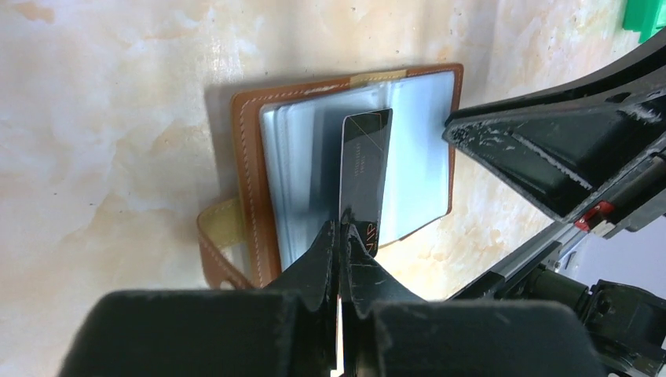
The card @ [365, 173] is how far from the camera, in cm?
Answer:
Its depth is about 15.8 centimeters.
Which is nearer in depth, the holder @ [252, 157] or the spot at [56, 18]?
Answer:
The spot at [56, 18] is in front.
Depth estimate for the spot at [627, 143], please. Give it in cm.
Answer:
That's 16.1 centimeters.
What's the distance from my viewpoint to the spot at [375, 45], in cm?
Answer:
The camera is 16.4 centimeters from the spot at [375, 45].
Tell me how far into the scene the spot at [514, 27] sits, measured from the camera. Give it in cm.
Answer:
It's about 24.4 centimeters away.
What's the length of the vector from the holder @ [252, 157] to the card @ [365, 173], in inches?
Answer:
roughly 2.1 inches
